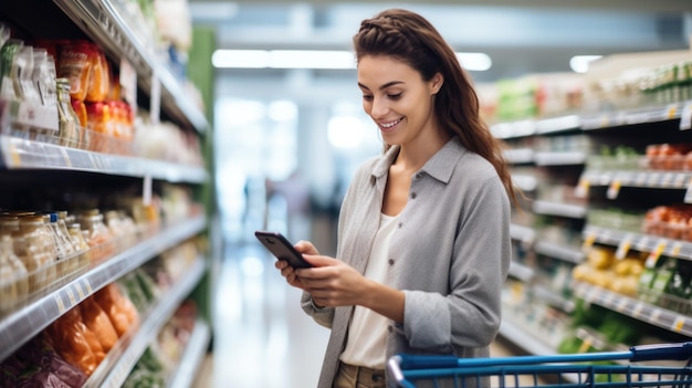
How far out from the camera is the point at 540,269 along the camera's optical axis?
227 inches

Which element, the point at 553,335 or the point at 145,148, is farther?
the point at 553,335

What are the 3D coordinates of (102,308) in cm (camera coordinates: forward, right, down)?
(253, -94, 44)

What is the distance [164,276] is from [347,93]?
35.6ft

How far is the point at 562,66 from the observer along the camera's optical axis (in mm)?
12836

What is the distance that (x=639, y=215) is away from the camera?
3.88m

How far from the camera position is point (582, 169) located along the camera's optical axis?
5516 millimetres

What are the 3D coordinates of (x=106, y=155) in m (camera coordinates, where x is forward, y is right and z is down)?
(2.20, -0.80, -0.13)

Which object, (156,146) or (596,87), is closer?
(156,146)

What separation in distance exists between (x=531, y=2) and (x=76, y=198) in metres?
5.34

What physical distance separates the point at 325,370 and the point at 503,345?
4.52m

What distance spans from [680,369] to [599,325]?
2968mm

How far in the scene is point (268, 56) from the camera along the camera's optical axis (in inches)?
461

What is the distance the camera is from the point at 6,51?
1.49 meters

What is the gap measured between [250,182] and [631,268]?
380 inches

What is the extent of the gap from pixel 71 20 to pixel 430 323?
1.64 m

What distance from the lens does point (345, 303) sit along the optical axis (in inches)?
61.5

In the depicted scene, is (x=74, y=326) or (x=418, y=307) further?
(x=74, y=326)

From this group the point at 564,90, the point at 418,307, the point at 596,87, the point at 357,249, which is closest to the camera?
the point at 418,307

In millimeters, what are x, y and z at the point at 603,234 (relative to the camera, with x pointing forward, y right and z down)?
(4051, 1585, 252)

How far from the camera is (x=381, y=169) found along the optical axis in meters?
1.92

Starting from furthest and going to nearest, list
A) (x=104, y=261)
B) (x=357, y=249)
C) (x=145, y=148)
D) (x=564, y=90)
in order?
(x=564, y=90)
(x=145, y=148)
(x=104, y=261)
(x=357, y=249)

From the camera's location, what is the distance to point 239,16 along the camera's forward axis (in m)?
10.6
